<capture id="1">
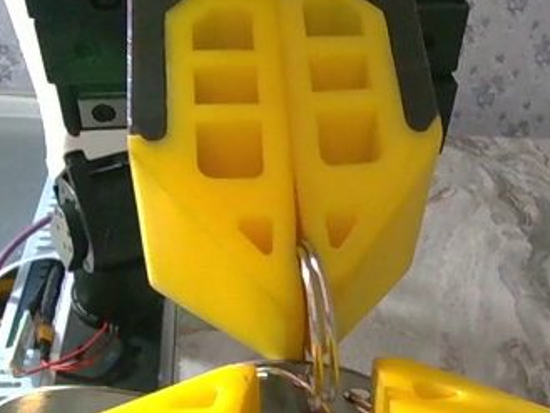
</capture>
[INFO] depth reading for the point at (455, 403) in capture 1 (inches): 3.1
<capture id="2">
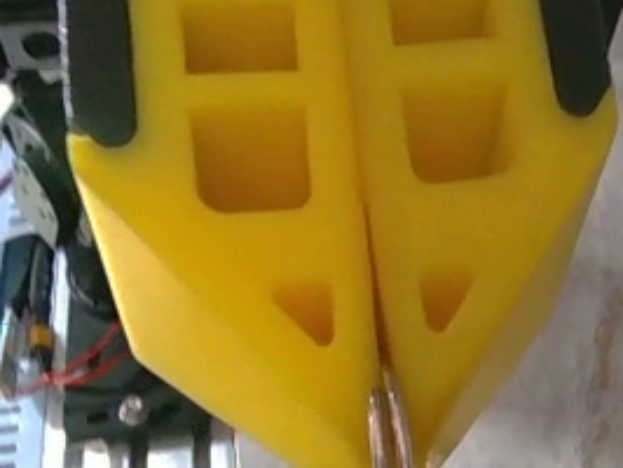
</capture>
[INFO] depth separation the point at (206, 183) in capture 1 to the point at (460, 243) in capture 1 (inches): 20.7
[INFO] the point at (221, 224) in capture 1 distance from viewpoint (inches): 3.8
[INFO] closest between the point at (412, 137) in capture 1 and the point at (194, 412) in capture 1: point at (194, 412) in capture 1
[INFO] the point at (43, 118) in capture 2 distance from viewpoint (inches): 14.9
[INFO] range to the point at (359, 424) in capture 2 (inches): 3.1
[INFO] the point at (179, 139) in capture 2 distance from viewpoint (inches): 3.3
